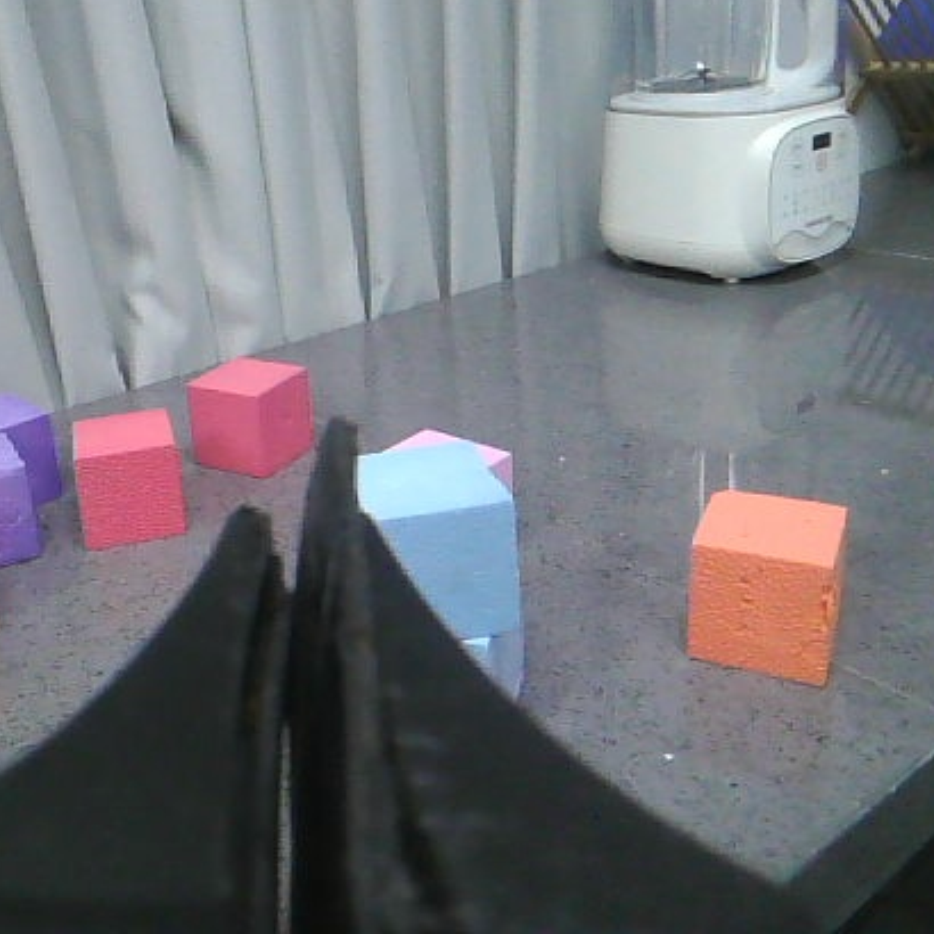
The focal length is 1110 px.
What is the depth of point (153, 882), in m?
0.06
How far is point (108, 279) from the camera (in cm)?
92.5
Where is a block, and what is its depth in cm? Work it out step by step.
Pixel: (768, 559)
Edges: (752, 668), (778, 497)
Size in pixels = √((778 − 752)² + (668 − 497)²) = 173 px
Actual size ≈ 8.1 cm
Depth = focal length × actual size ÷ size in pixels = 1110 × 8.1 ÷ 173 = 52.0 cm
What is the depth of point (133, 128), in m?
0.89
